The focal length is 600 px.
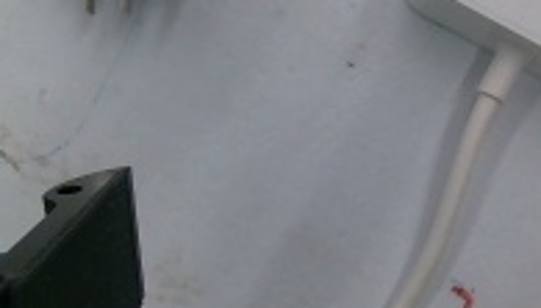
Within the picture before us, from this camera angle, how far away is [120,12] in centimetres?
22.5

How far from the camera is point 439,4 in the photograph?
194 millimetres

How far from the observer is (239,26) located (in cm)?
22.1

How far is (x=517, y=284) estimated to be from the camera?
209 mm

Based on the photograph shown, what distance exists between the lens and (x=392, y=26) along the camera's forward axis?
0.21 meters

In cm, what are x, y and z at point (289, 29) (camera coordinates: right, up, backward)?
(0.7, 4.4, -21.9)

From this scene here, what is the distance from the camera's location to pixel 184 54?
0.22 meters

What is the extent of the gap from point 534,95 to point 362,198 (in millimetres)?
71

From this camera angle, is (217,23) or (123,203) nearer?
(123,203)

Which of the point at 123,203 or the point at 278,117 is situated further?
the point at 278,117

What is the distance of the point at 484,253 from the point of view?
211mm

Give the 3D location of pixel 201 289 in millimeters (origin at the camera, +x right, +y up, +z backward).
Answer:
(-25, -50, -221)

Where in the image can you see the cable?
(423, 264)

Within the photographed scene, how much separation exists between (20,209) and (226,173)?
0.254 ft

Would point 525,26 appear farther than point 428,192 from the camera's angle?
No

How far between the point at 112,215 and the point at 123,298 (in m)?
0.01

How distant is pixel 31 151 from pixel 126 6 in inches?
2.48

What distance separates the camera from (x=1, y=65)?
0.23 m
